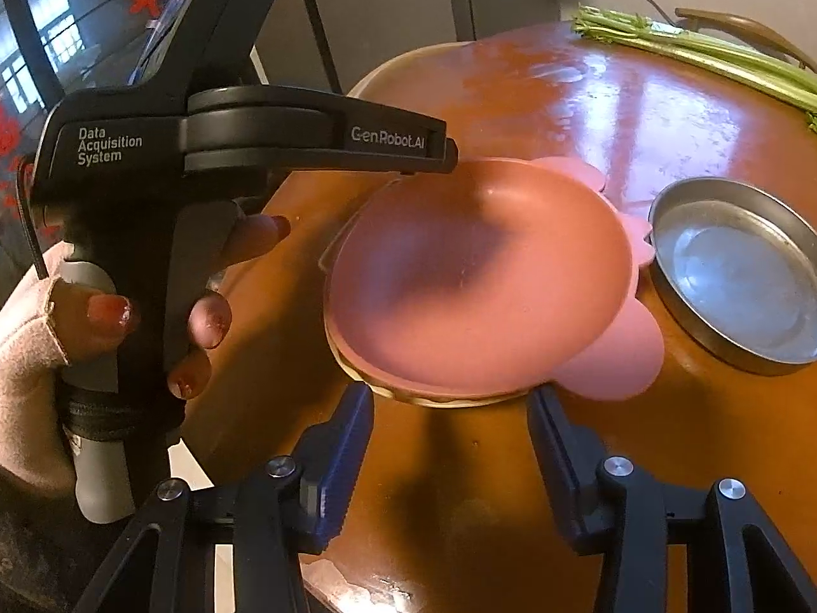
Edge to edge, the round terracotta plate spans 0.135 m.
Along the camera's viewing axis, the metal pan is 0.181 m out.
